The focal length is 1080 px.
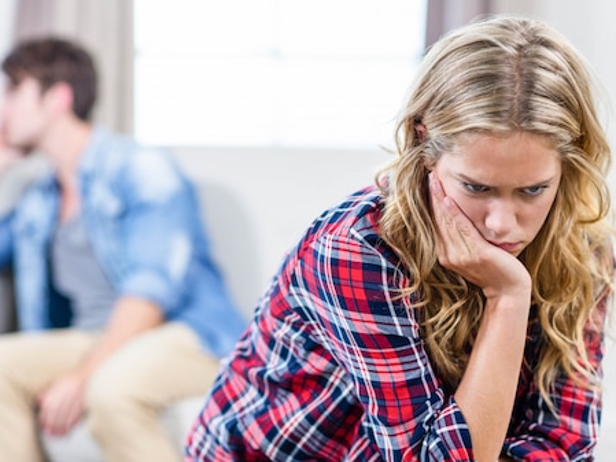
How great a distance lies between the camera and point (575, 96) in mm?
1021

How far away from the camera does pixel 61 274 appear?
2313 millimetres

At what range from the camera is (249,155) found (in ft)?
7.98

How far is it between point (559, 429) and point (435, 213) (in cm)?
30

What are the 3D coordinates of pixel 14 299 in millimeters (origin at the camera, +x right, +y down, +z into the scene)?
(-666, 156, 2455)

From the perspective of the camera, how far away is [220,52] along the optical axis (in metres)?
4.19

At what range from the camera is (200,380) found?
6.65 ft

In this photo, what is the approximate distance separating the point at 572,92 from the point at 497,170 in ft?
0.37

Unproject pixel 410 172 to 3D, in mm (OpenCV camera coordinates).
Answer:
(100, -57, 1045)

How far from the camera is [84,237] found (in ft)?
7.48

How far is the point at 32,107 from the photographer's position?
241 cm

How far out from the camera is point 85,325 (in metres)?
2.25

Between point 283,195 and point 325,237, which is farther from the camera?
point 283,195

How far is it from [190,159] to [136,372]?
63cm

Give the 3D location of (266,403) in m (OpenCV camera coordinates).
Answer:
(-0.04, 0.19, 1.16)

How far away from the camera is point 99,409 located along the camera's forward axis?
1917 millimetres

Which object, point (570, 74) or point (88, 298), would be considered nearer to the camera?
point (570, 74)

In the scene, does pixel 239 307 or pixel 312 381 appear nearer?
pixel 312 381

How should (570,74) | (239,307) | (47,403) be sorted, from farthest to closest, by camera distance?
(239,307)
(47,403)
(570,74)

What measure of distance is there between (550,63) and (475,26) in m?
0.08

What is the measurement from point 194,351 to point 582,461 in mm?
1037

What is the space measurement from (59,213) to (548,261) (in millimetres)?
1454

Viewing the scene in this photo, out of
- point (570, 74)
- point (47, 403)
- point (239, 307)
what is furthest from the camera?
point (239, 307)
